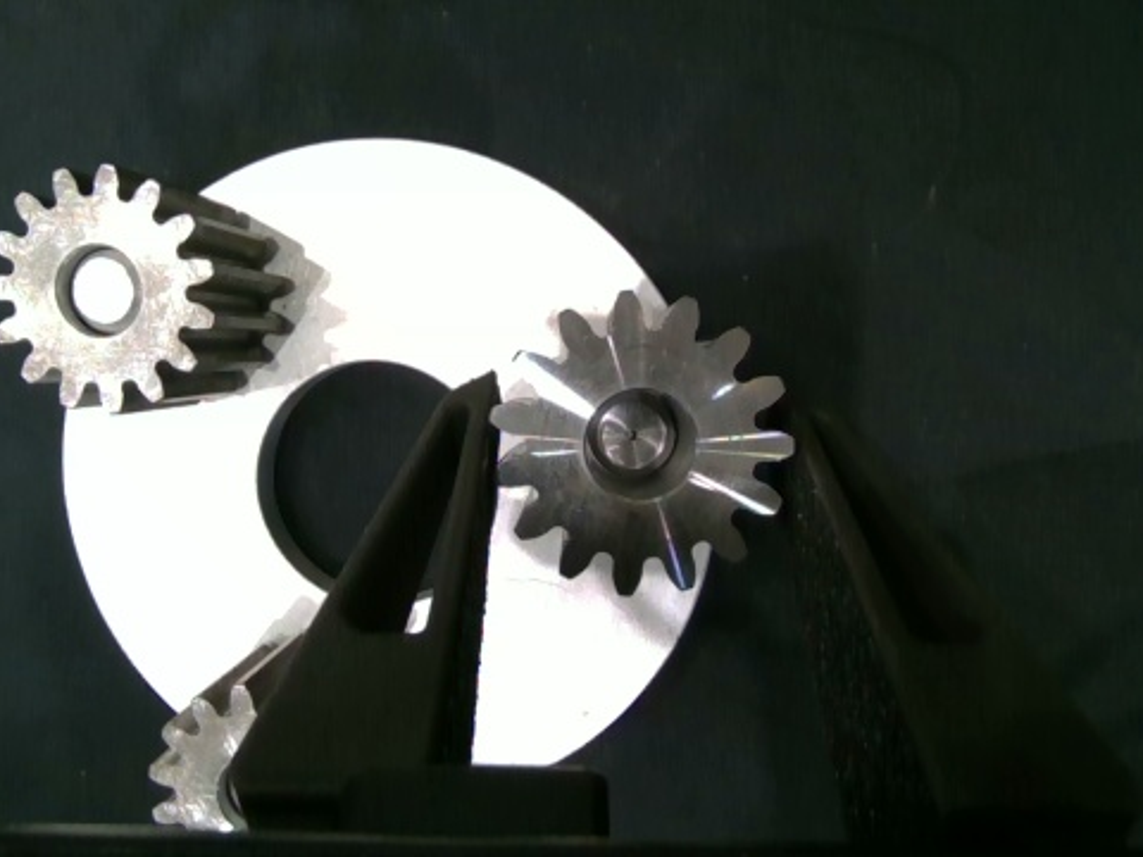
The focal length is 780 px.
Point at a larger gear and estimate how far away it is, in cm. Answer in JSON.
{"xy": [644, 443], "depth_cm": 12.1}
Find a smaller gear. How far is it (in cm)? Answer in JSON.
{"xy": [203, 734], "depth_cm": 13.8}
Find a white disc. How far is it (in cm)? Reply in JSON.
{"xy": [458, 251], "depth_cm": 15.3}
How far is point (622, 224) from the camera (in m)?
0.155
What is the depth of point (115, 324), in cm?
13.2
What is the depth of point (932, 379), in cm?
15.3
